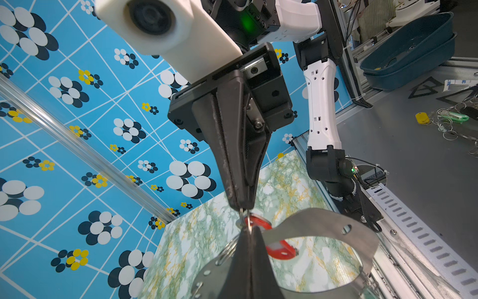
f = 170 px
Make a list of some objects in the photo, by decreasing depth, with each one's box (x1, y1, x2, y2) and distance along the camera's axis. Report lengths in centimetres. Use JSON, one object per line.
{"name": "blue plastic bin", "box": [360, 12, 453, 75], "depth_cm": 61.6}
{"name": "blue plastic bin", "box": [364, 33, 457, 90], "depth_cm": 57.4}
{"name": "yellow tag", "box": [416, 112, 430, 124], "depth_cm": 45.4}
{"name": "metal keyring", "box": [436, 117, 453, 131], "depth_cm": 42.0}

